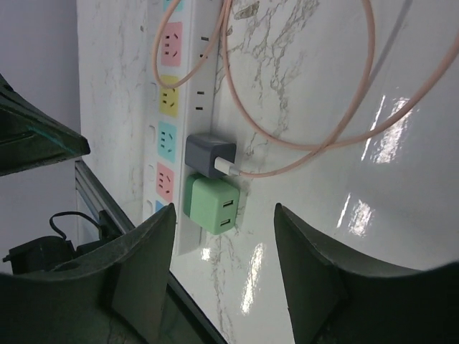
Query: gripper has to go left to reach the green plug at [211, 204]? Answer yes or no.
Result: yes
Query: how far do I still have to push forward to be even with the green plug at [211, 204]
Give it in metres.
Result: 0.047
